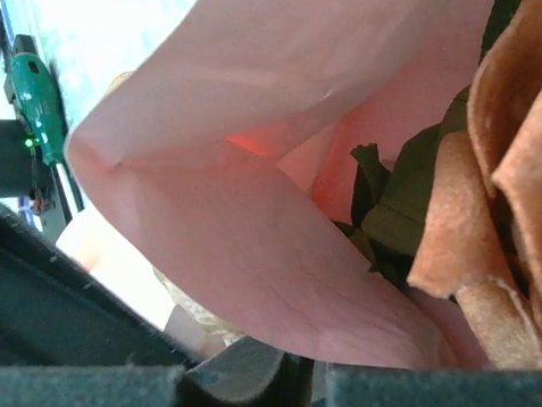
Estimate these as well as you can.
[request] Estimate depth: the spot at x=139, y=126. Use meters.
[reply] The spot at x=139, y=126 sits about 0.089 meters away.
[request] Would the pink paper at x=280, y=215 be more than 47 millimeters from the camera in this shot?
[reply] Yes.
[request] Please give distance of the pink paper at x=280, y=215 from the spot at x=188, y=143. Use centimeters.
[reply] I'd say 2.7 centimeters.
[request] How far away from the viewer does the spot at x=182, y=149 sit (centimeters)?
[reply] Roughly 9.7 centimeters.
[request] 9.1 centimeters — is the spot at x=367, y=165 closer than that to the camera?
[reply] No.
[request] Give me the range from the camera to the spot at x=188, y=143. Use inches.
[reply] 3.8 inches, roughly.
